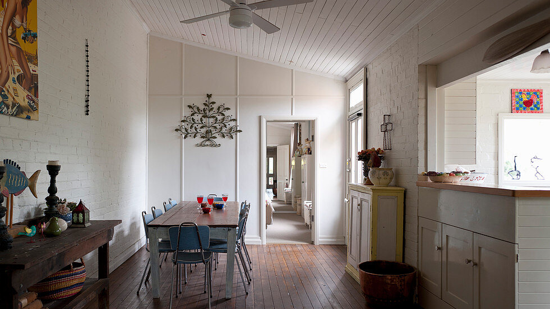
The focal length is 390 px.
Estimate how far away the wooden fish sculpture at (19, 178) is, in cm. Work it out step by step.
Endpoints: (1, 179), (38, 178)
True size ≈ 24.0 cm
Size in pixels = √((38 − 1)² + (179 − 178)²) = 37 px
Depth = focal length × true size ÷ size in pixels = 390 × 24.0 ÷ 37 = 253.0 cm
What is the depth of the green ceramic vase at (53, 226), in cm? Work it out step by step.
Endpoints: (52, 216), (52, 236)
True size ≈ 14.1 cm
Size in pixels = 236 − 216 = 20 px
Depth = focal length × true size ÷ size in pixels = 390 × 14.1 ÷ 20 = 274.9 cm
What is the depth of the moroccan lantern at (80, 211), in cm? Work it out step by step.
Endpoints: (81, 199), (81, 227)
True size ≈ 22.2 cm
Size in pixels = 227 − 199 = 28 px
Depth = focal length × true size ÷ size in pixels = 390 × 22.2 ÷ 28 = 309.2 cm
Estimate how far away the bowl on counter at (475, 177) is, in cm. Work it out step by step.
Endpoints: (459, 181), (486, 173)
True size ≈ 26.9 cm
Size in pixels = √((486 − 459)² + (181 − 173)²) = 28 px
Depth = focal length × true size ÷ size in pixels = 390 × 26.9 ÷ 28 = 374.7 cm
